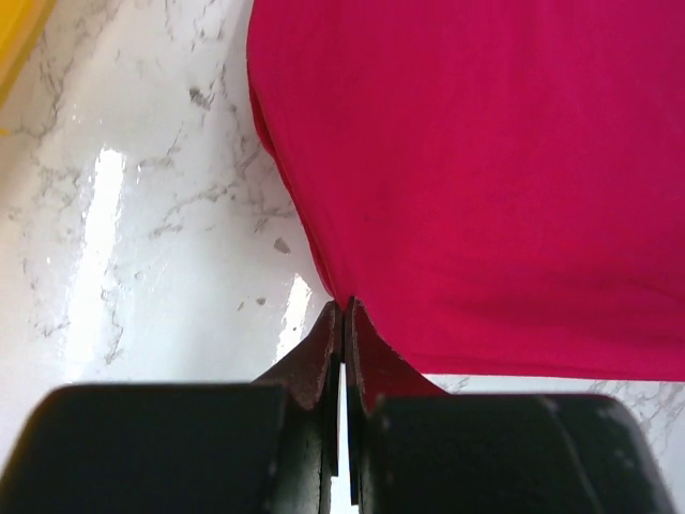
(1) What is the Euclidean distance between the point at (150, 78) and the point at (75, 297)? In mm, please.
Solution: 113 mm.
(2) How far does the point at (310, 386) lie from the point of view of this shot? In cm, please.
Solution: 7.7 cm.
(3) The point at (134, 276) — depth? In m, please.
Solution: 0.213 m.
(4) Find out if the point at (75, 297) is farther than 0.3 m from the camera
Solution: No.
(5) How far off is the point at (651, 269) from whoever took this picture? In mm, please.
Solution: 319 mm.
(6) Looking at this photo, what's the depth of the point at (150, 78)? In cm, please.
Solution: 19.6 cm.
